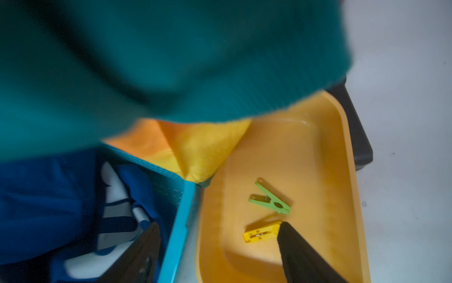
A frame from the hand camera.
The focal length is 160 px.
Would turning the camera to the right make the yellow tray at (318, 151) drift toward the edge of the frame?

no

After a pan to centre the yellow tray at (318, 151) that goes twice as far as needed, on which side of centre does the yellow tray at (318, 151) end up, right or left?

left

